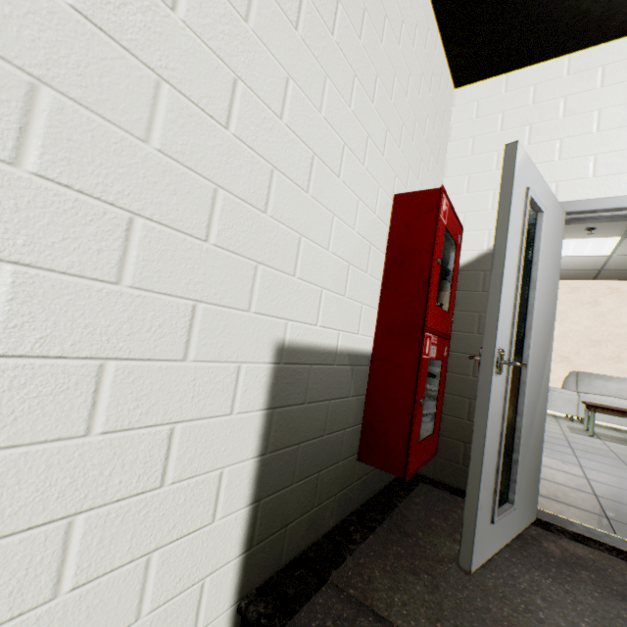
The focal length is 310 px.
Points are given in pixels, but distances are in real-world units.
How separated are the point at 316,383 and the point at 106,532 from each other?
2.80 feet

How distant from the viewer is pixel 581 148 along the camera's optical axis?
2.24 m

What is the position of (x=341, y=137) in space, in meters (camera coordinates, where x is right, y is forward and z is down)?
(0.12, 1.39, -0.78)

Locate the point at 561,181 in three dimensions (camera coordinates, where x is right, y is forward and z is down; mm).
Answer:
(1803, 2275, -956)

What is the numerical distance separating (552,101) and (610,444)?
530 centimetres

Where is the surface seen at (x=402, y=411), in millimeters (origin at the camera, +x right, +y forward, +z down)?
(479, 1694, 532)

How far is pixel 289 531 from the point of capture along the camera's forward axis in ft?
4.32

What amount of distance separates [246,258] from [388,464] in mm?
1362

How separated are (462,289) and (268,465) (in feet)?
6.86

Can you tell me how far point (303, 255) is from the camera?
1238mm

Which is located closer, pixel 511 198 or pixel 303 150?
pixel 303 150

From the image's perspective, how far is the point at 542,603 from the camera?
51.7 inches

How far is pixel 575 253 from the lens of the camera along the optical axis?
5992mm

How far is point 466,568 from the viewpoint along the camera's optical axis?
1434 mm

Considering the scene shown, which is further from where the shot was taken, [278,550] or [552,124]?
[552,124]

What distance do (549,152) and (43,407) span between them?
3.19 meters

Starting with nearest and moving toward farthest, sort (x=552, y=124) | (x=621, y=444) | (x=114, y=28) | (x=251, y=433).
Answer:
(x=114, y=28) < (x=251, y=433) < (x=552, y=124) < (x=621, y=444)

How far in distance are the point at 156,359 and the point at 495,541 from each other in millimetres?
1867

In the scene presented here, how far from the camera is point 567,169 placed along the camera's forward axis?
2268 mm

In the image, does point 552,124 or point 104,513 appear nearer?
point 104,513

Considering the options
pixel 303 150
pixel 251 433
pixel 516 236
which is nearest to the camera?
pixel 251 433

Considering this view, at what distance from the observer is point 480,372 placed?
1525 mm

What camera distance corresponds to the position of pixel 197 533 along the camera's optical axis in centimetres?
93
